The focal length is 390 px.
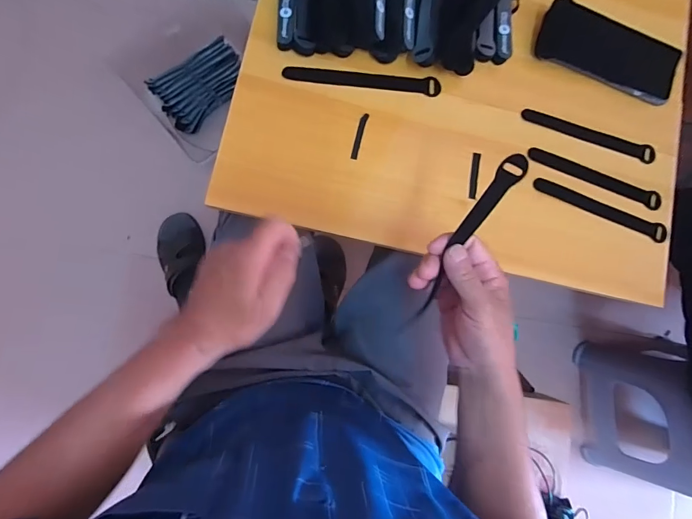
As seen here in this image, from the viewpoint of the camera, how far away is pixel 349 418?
15.22 inches

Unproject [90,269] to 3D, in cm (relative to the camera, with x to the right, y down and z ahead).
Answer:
(-67.6, 2.7, 103.5)

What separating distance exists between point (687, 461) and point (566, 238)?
59.4 cm

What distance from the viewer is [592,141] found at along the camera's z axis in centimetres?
52.6

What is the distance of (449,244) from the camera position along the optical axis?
13.34 inches

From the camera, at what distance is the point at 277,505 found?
253 millimetres

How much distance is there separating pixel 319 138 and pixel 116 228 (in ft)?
2.62

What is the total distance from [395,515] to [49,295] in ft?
3.48

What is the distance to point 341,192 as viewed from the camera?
47.3 cm

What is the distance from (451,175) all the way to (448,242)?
7.13 inches

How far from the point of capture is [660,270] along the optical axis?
504 mm

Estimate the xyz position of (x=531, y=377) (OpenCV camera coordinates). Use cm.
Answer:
(53.2, 33.8, 109.6)

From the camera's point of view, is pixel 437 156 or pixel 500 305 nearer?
pixel 500 305

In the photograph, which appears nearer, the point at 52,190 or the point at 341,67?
the point at 341,67

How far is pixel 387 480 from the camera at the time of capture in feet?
1.05

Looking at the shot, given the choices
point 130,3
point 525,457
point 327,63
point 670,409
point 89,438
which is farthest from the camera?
point 130,3

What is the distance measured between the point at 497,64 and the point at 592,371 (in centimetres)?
80.9

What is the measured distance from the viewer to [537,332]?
1.08 metres

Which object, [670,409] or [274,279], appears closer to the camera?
[274,279]

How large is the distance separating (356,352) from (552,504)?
0.48 meters

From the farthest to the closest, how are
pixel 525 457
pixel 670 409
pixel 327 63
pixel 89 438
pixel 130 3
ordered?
pixel 130 3
pixel 670 409
pixel 327 63
pixel 525 457
pixel 89 438

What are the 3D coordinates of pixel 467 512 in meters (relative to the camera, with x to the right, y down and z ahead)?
(0.102, 0.211, 0.320)

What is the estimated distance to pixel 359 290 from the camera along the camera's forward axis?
550mm
